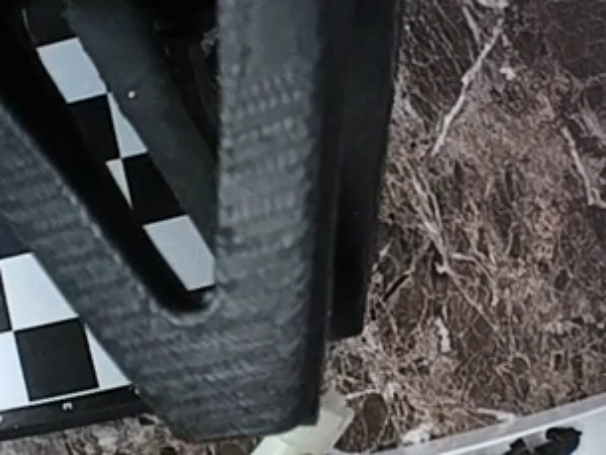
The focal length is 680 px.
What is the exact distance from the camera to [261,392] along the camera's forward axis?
6.6 cm

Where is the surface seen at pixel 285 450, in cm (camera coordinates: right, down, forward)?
(-0.2, 3.0, 9.0)

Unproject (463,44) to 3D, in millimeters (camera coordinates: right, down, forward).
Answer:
(84, -92, 334)

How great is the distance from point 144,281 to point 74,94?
0.819ft

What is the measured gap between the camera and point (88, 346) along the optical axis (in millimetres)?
273

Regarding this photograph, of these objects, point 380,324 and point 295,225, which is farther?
point 380,324

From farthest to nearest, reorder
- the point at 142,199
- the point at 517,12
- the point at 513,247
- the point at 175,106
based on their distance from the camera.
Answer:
the point at 517,12
the point at 513,247
the point at 142,199
the point at 175,106

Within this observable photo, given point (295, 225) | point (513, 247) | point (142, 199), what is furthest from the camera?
point (513, 247)

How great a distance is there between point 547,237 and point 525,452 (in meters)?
0.10

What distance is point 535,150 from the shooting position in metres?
0.33

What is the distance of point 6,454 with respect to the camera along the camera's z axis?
27.6 cm

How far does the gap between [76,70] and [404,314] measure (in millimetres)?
186

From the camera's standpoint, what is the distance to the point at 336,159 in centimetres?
6.1

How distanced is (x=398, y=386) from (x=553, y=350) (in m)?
0.08

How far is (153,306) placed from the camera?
65mm

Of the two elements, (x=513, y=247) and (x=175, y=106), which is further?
(x=513, y=247)

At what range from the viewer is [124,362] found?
2.67 inches

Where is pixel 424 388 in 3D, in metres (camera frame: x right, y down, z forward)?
(0.055, 0.074, 0.303)

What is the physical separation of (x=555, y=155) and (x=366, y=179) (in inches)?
10.14

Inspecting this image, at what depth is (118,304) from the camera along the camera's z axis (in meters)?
0.07

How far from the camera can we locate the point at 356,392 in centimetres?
29.9

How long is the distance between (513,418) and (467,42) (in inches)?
7.35

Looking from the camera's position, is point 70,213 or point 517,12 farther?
point 517,12
